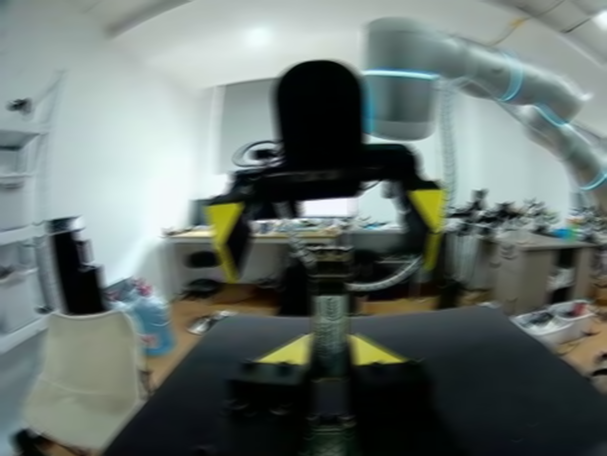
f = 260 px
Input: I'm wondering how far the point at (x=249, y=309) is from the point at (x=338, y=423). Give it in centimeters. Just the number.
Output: 249
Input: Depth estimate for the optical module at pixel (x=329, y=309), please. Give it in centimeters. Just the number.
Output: 10
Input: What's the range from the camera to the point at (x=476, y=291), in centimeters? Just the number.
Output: 213
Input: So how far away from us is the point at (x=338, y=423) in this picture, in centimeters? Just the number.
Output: 11
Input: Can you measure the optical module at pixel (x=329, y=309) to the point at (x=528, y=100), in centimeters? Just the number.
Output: 46
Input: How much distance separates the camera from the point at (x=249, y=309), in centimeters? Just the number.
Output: 243
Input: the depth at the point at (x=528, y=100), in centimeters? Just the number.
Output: 26
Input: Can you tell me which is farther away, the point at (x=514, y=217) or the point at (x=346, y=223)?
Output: point at (x=346, y=223)
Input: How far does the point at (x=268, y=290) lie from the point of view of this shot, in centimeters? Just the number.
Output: 295
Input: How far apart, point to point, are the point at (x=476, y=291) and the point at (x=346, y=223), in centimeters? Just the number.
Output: 153
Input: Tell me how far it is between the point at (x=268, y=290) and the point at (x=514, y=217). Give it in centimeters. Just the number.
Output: 262
